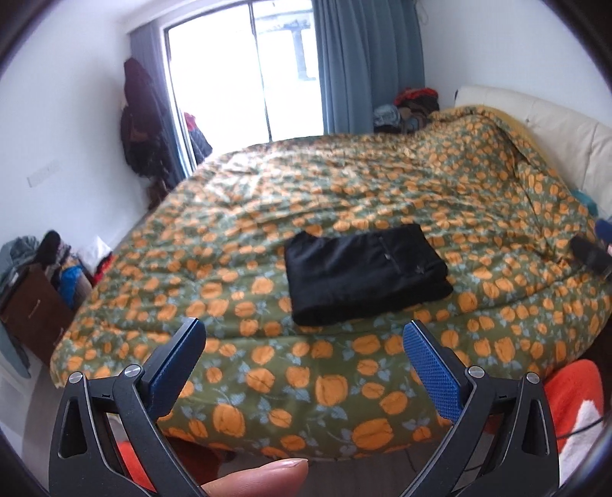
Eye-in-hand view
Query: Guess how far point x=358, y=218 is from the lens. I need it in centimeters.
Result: 65.2cm.
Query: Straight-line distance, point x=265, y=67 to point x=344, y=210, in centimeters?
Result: 247.7cm.
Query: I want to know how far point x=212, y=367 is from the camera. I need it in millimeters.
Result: 330mm.
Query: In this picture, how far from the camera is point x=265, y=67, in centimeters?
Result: 206.0cm.
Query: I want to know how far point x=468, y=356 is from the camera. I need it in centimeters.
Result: 28.7cm.
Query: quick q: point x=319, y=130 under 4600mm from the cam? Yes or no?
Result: Yes.
